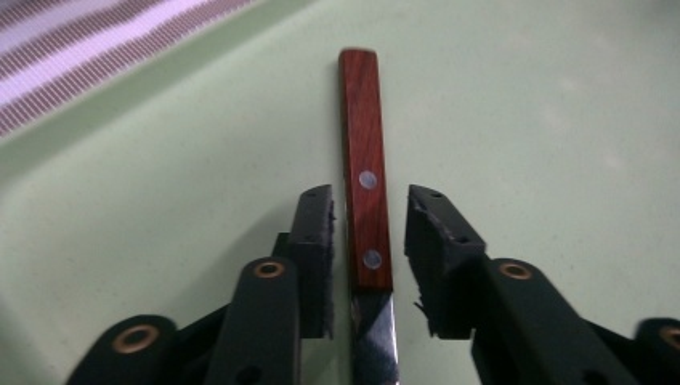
Prompt: Judging by depth only, is the knife nearer to the viewer than the point at (441, 52)? True or false?
Response: true

